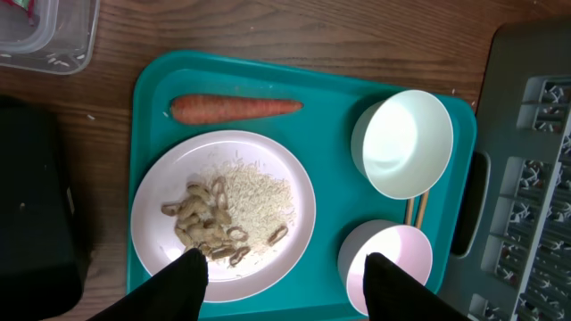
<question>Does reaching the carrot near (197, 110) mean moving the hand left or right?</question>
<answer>left</answer>
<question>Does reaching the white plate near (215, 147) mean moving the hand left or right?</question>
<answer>left</answer>
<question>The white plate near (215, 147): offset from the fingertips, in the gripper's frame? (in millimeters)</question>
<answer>71 to the left / 43 down / 195 forward</answer>
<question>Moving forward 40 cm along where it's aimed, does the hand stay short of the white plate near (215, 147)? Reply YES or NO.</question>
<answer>NO</answer>
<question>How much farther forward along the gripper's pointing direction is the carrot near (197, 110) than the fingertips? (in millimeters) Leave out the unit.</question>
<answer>182</answer>
